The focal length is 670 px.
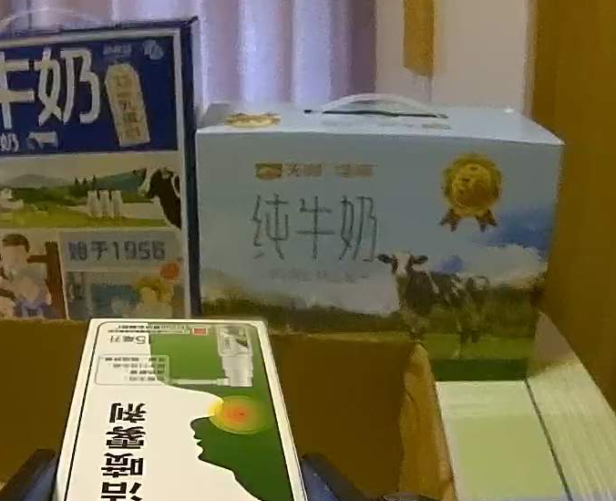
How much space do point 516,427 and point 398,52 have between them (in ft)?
2.451

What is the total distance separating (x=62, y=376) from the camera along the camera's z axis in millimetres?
363

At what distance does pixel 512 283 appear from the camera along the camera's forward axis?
52.0 cm

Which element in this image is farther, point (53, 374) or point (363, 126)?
point (363, 126)

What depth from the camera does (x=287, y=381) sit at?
0.357 m

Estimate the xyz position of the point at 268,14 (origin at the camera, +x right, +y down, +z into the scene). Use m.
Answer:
(-0.067, -0.482, 1.343)

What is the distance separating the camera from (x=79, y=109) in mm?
463

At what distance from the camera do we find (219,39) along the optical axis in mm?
1363

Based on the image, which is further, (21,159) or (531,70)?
(531,70)

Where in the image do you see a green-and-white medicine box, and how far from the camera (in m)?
[181, 457], 0.123 m

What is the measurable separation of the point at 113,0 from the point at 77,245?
1032mm

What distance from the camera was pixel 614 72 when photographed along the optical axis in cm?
61.1

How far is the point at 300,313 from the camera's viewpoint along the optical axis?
1.726ft

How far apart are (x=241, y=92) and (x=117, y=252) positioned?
3.134 feet

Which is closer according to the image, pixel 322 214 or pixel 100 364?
pixel 100 364

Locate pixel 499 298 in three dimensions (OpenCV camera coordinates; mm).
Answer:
(152, 36, 524)

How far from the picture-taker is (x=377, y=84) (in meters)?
1.357

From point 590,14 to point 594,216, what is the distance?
201mm
